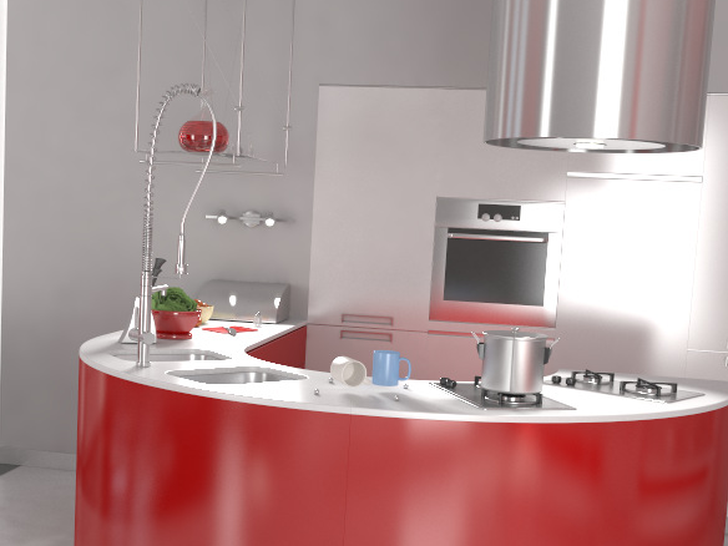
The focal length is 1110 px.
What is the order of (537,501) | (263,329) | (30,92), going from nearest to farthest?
(537,501), (263,329), (30,92)

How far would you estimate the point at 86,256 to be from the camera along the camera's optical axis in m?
5.64

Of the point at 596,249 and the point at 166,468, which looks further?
the point at 596,249

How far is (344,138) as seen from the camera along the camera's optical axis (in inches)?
214

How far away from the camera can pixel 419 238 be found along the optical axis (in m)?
5.40

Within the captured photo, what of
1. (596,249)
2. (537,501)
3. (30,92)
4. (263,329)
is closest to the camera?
(537,501)

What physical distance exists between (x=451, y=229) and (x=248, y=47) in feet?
4.40

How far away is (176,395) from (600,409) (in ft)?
4.08

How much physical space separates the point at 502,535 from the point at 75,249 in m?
3.30

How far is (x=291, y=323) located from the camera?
5.29m

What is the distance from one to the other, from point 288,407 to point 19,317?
10.1 ft

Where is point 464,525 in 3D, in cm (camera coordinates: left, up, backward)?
(-28, -70, -305)

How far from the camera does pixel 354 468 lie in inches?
120

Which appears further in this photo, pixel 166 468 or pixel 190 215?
pixel 190 215

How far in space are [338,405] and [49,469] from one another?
3.15 metres

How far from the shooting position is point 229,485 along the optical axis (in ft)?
10.3

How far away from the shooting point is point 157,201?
18.3 feet

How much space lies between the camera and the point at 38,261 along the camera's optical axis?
5.68 m

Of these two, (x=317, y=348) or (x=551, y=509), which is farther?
(x=317, y=348)

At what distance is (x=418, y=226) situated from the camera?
540cm

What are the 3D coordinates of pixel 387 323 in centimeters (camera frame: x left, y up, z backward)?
(-11, -25, -545)

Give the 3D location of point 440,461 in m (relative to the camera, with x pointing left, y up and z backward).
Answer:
(-0.21, -0.52, -3.04)

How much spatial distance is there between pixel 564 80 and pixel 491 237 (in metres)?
2.17
